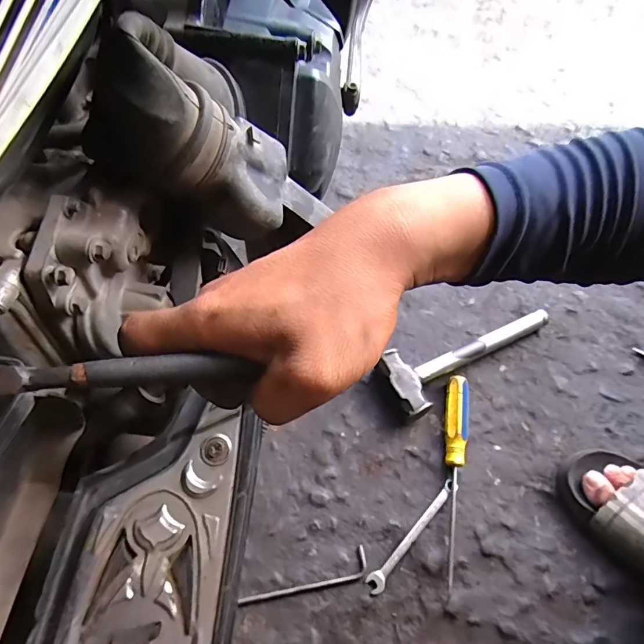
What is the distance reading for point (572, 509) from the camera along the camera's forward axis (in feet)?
1.789

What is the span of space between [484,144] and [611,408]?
20.73 inches

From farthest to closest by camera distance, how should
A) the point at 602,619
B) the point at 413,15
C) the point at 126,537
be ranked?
the point at 413,15, the point at 602,619, the point at 126,537

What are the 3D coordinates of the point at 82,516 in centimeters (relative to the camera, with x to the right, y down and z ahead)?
(-14.8, 11.9, 27.4)

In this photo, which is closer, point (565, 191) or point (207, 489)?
point (565, 191)

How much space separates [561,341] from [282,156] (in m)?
0.547

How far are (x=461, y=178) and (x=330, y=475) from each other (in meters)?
0.439

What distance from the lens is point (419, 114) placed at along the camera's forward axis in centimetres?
87.0

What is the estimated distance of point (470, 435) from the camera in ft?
1.927

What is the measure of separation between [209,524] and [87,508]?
76 millimetres

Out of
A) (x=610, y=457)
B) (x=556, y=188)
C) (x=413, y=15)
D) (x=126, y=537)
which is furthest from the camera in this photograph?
(x=413, y=15)

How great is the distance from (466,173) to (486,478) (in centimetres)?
46.6

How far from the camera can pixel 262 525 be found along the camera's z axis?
52.8cm

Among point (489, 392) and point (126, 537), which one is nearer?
point (126, 537)

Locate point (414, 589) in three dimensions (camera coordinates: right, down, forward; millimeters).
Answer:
(106, 307, 510)

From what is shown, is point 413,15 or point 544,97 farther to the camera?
point 413,15

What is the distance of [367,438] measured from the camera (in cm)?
57.9

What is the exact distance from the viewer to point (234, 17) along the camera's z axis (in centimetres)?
33.6

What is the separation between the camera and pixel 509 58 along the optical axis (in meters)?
0.968

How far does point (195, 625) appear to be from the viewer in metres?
0.259

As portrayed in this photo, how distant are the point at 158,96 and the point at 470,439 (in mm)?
536

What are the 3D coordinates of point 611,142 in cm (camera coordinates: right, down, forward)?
(14.5, -9.0, 22.3)

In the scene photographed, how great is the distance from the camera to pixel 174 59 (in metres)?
0.228
